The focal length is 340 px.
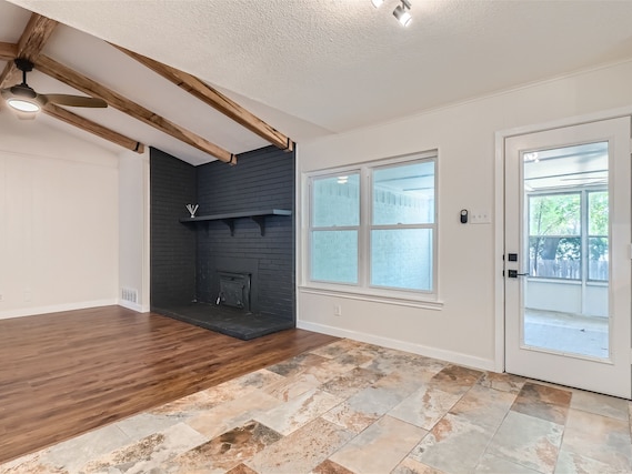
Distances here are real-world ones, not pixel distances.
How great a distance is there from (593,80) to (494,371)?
2.57 m

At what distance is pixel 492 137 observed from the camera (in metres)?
3.20

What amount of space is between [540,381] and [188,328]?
13.9 ft

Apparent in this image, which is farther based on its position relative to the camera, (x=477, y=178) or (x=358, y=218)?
(x=358, y=218)

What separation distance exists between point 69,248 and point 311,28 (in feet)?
19.5

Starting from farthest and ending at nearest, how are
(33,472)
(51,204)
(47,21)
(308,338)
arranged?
1. (51,204)
2. (308,338)
3. (47,21)
4. (33,472)

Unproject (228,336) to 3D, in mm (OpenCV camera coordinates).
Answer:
(-1129, 1286, 4416)

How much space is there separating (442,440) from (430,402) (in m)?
0.48

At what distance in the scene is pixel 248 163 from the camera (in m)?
5.62

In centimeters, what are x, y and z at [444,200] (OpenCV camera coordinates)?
(131, -37, 349)

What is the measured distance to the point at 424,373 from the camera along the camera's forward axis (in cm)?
312

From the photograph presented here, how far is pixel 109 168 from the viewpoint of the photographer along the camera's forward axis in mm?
6599

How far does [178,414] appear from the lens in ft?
7.91

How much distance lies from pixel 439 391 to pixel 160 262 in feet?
16.9

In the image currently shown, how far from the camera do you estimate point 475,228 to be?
3286mm

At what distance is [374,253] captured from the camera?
13.7 ft

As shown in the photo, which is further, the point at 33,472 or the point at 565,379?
the point at 565,379

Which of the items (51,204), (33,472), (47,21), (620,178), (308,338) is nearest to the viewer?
(33,472)

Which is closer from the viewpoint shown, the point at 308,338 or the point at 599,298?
the point at 599,298

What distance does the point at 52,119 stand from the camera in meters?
5.61

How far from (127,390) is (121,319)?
3.01 m

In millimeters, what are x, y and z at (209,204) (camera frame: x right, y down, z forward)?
(-1999, -604, 6434)

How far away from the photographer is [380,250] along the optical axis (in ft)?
13.6
